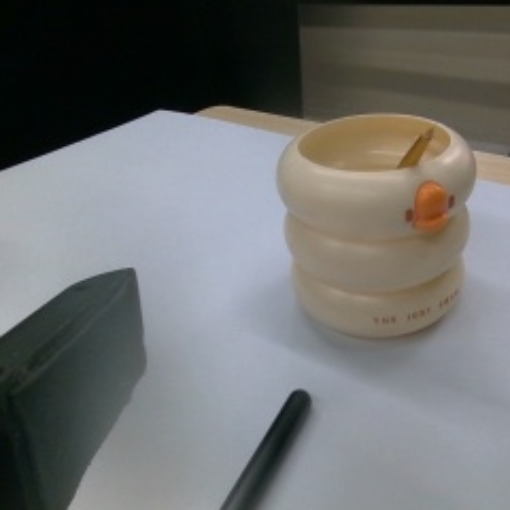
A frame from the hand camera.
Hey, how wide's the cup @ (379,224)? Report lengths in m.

Probably around 0.095 meters.

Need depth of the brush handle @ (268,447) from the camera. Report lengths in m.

Maybe 0.197 meters.

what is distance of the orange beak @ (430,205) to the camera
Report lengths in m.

Depth: 0.203 meters.

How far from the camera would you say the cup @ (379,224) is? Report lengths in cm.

The camera is 20.6 centimeters from the cup @ (379,224).

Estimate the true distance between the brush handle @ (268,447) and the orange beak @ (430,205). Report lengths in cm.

12.6 centimeters

